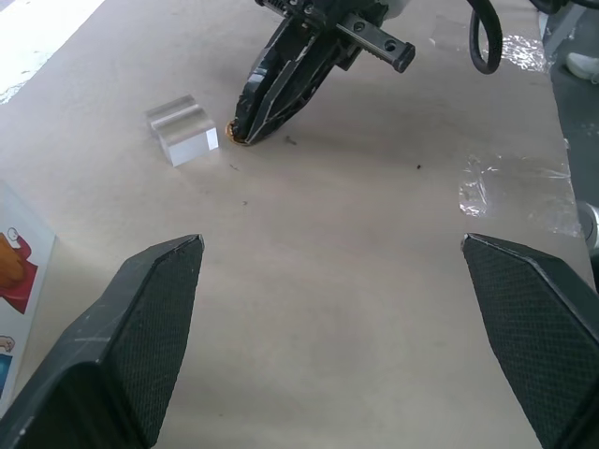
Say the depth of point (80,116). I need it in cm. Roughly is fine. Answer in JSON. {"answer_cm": 22}
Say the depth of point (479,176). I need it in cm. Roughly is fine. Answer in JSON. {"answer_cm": 22}
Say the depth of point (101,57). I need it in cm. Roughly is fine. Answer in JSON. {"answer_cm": 25}
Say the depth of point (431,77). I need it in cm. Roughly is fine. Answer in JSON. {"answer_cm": 26}
